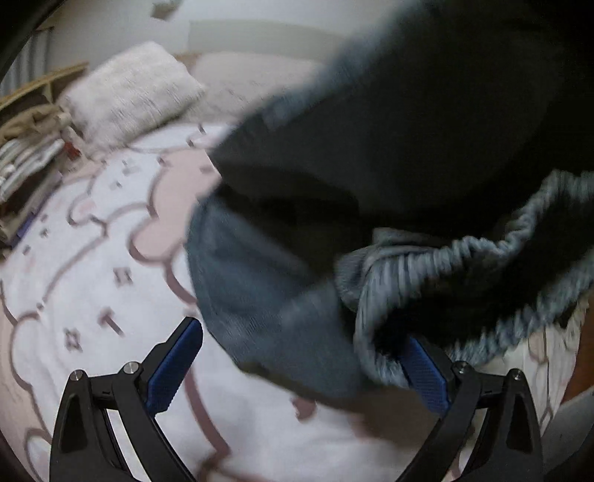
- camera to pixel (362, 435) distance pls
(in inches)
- 5.9 inches
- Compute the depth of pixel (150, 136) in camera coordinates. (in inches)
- 18.4 inches
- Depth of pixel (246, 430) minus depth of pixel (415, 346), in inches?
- 2.3 inches
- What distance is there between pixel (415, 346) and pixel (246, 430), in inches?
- 5.9 inches
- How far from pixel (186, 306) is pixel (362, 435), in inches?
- 8.3 inches
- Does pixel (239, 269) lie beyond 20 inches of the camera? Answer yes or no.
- No
